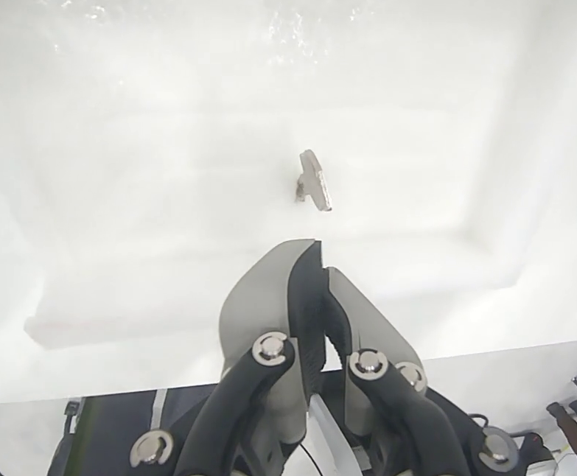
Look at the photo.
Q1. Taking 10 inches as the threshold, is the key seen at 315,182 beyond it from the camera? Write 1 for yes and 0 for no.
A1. 0

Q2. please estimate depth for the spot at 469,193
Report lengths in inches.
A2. 7.5 inches

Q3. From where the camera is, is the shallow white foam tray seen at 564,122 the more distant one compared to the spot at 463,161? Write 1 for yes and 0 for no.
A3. 0

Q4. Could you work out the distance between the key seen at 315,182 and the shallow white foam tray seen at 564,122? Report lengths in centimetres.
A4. 11.0 centimetres

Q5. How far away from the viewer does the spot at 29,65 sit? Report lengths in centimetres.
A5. 13.8 centimetres

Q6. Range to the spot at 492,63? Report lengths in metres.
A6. 0.158 metres

